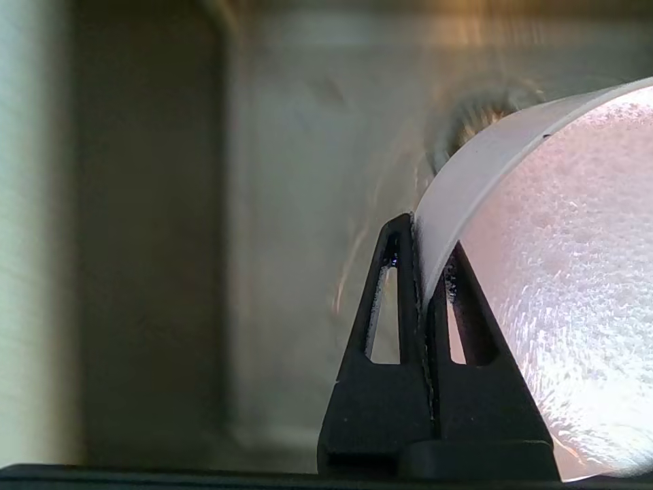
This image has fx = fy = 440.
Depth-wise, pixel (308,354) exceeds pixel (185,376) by 7 cm.
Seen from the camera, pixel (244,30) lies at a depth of 38 cm.
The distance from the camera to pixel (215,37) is 37 cm.
